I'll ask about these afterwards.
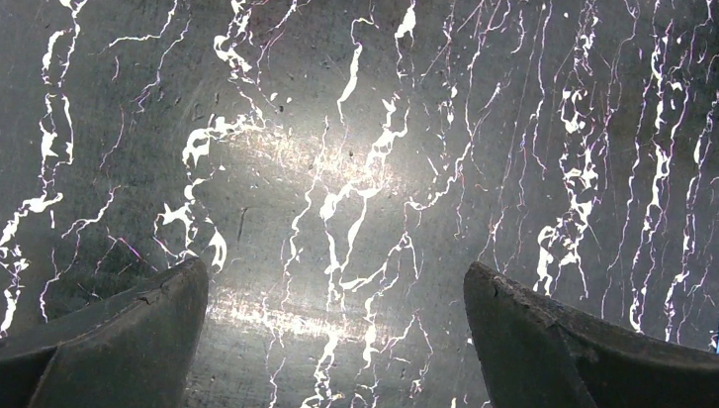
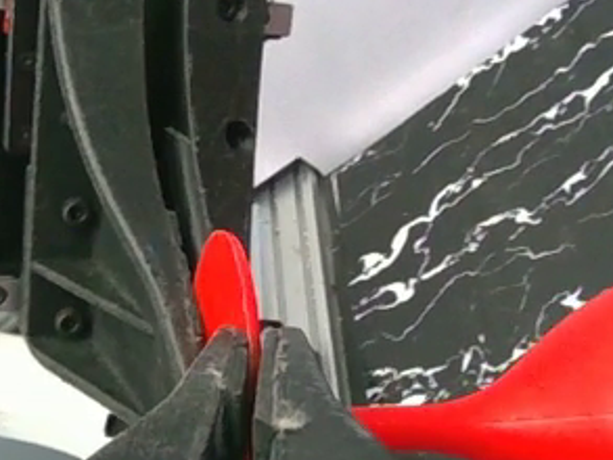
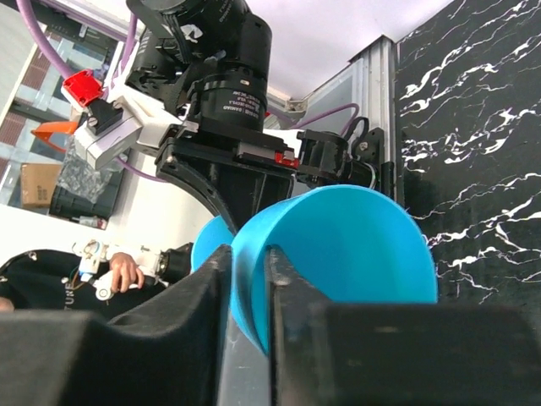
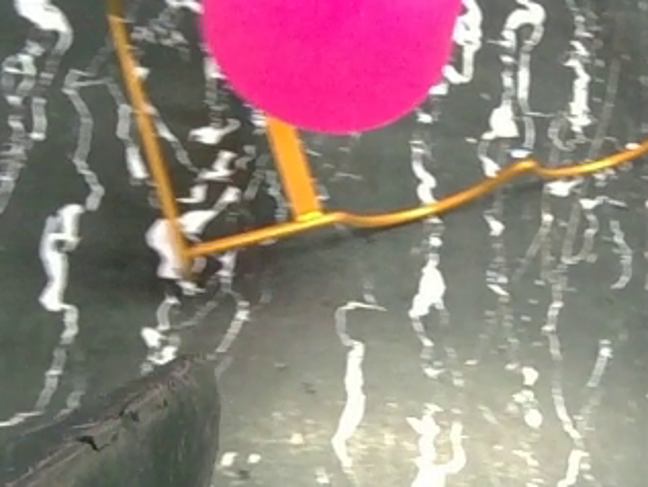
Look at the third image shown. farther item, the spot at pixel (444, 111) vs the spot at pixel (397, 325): spot at pixel (444, 111)
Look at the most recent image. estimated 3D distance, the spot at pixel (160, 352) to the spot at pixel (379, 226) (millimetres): 124
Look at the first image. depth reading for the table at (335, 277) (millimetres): 336
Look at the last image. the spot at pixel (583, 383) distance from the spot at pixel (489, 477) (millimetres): 72
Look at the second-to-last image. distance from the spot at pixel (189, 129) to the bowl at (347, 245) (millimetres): 132
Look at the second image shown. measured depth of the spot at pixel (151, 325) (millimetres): 205
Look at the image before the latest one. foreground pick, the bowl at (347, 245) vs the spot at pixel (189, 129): bowl at (347, 245)
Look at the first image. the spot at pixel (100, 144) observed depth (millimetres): 275
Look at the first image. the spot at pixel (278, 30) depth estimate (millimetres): 316
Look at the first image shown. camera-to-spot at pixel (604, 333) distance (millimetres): 86
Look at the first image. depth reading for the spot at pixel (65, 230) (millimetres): 269
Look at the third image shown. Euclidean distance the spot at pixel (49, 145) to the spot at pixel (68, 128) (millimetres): 293
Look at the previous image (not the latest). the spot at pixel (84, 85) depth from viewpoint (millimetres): 232
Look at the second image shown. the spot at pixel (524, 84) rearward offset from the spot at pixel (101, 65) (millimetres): 444
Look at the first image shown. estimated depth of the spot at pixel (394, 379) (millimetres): 357
